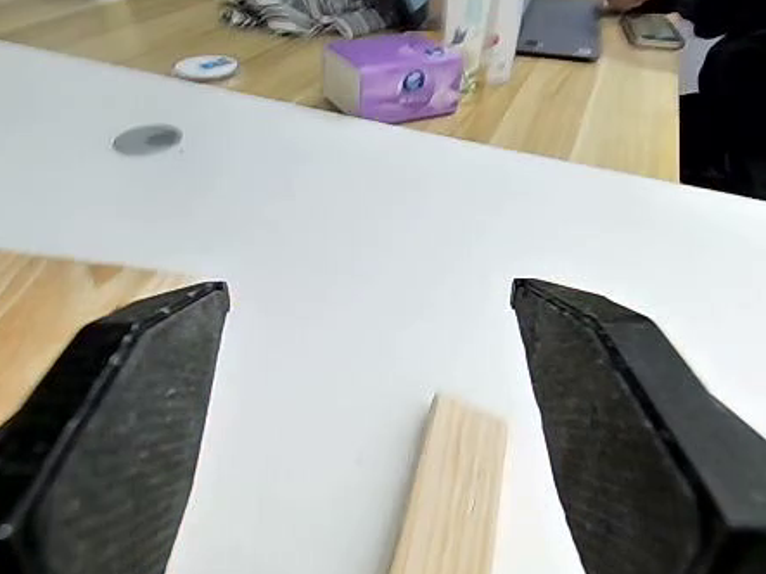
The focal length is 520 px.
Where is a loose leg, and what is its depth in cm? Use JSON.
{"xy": [443, 540], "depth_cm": 20.5}
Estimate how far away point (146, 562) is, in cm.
6.8
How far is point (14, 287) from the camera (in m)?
0.293
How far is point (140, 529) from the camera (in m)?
0.067
